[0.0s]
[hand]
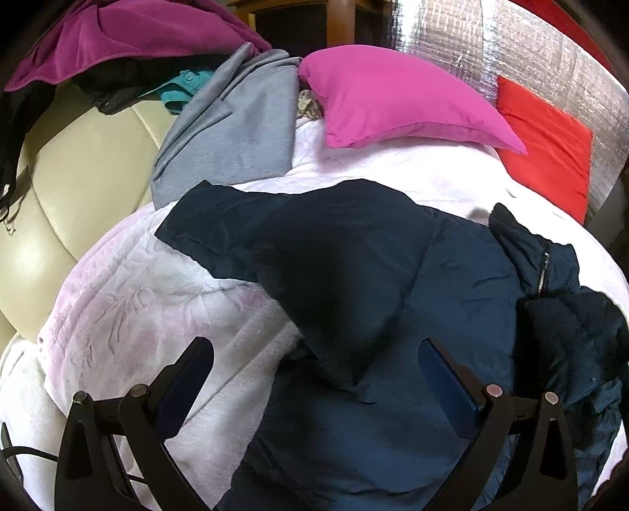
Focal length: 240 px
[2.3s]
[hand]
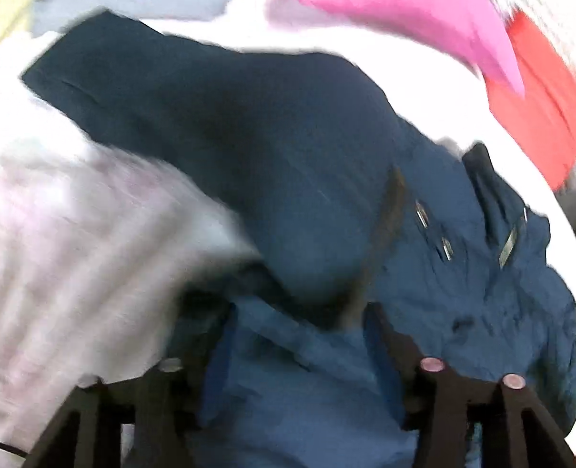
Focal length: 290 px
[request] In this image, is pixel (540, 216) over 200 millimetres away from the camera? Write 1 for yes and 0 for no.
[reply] 1
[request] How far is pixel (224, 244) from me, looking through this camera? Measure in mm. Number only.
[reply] 172
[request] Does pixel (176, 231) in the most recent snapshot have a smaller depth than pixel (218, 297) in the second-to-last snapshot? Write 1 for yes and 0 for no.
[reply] 1
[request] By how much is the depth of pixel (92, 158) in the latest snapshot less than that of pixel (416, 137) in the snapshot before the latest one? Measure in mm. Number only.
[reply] 178
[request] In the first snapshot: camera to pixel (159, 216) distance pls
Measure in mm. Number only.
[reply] 323
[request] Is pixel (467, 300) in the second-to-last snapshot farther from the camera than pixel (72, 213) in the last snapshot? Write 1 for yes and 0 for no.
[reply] 1
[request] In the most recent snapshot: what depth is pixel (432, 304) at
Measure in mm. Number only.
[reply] 195
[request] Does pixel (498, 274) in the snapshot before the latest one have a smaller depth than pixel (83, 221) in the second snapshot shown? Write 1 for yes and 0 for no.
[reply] 0
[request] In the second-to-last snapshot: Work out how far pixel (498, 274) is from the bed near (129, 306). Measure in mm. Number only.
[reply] 461
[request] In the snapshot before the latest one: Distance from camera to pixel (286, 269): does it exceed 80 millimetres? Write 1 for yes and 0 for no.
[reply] 1
